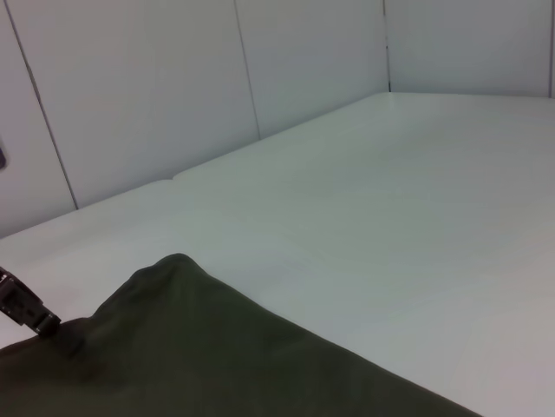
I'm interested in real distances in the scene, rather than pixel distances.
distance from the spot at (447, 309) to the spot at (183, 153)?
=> Roughly 64.7 cm
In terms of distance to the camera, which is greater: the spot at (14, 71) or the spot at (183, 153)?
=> The spot at (183, 153)
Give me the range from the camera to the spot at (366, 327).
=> Roughly 44.6 cm
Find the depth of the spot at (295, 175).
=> Roughly 83.6 cm
